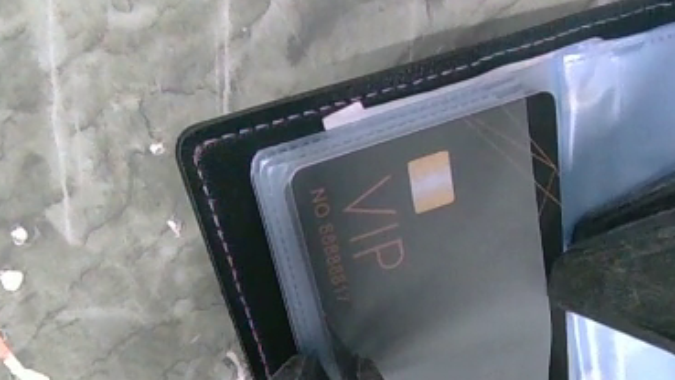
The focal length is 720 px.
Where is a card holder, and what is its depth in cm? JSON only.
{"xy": [216, 152], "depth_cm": 12.6}
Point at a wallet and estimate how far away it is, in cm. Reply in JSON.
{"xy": [663, 75], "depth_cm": 14.5}
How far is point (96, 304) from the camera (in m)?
0.137
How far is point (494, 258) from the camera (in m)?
0.149
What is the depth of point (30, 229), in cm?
12.7
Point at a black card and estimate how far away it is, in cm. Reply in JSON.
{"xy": [430, 227], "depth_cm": 14.1}
